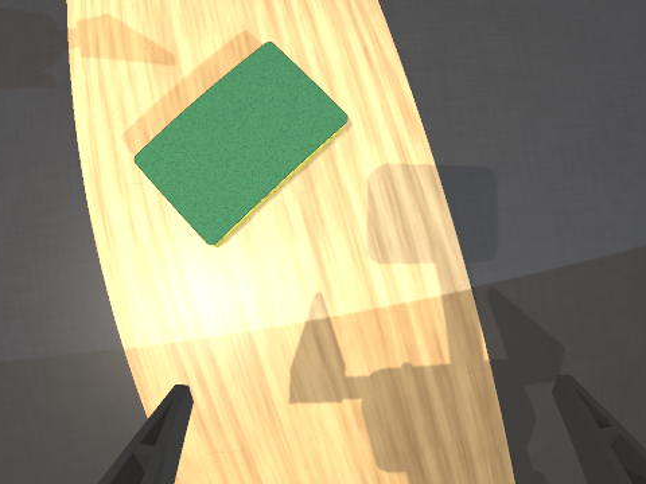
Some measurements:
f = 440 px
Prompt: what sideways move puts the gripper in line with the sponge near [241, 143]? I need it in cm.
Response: It comes to 6.4 centimetres left.

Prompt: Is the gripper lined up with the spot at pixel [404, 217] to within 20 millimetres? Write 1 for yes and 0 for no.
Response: 0

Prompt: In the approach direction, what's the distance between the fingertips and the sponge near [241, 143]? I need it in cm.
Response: Close to 18.4 centimetres.

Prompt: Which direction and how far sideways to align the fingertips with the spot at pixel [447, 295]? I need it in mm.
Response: 65 millimetres right, roughly.

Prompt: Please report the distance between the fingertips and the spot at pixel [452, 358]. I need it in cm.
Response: That's about 20.9 centimetres.

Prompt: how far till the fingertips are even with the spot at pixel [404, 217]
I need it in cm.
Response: 19.6 centimetres ahead.

